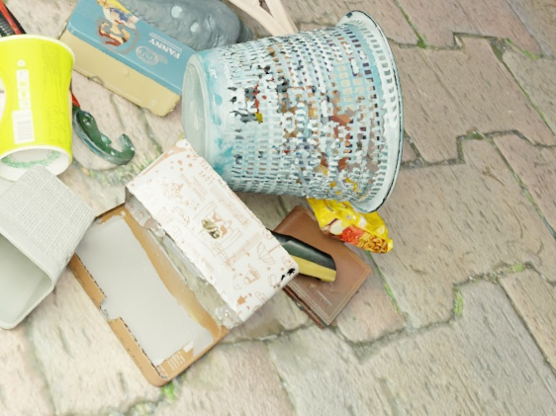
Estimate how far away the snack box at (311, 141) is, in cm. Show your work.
Endpoints: (325, 100), (326, 176)
True size ≈ 9.9 cm
Size in the image = √((326 - 325)² + (176 - 100)²) = 76 px
Focal length ≈ 910 px
Distance from the camera = focal length × true size / size in the image = 910 × 9.9 / 76 = 118.5 cm
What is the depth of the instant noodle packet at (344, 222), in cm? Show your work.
Endpoints: (306, 198), (392, 248)
True size ≈ 12.1 cm
Size in the image = √((392 - 306)² + (248 - 198)²) = 99 px
Distance from the camera = focal length × true size / size in the image = 910 × 12.1 / 99 = 111.2 cm
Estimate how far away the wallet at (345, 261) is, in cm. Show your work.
Endpoints: (274, 228), (352, 299)
True size ≈ 12.6 cm
Size in the image = √((352 - 274)² + (299 - 228)²) = 105 px
Distance from the camera = focal length × true size / size in the image = 910 × 12.6 / 105 = 109.2 cm
